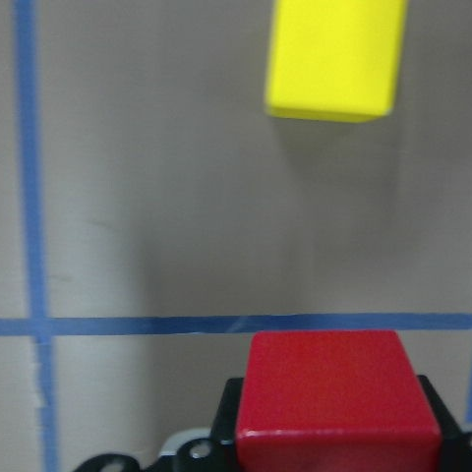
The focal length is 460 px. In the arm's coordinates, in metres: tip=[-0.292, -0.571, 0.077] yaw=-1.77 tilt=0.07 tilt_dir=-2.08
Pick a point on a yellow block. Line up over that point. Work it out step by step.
Yellow block: pixel (333, 48)
Going straight down, the gripper lands at: (302, 321)
Gap right in the picture ≈ 0.010 m
Gap up in the picture ≈ 0.127 m
Picture right, in the arm's axes = (cos(yaw), sin(yaw)) = (cos(-1.77), sin(-1.77)) = (-0.198, -0.980)
Picture up, in the arm's axes = (-sin(yaw), cos(yaw)) = (0.980, -0.198)
Move = gap right × picture right + gap up × picture up = 0.010 × (-0.198, -0.980) + 0.127 × (0.980, -0.198) = (0.122, -0.035) m
New position = tip + move = (-0.292, -0.571) + (0.122, -0.035) = (-0.170, -0.606) m
Length of the move = √(0.122² + (-0.035)²) = 0.127 m
Lined up already (within 0.02 m)? 0.127 ≥ 0.02, so no
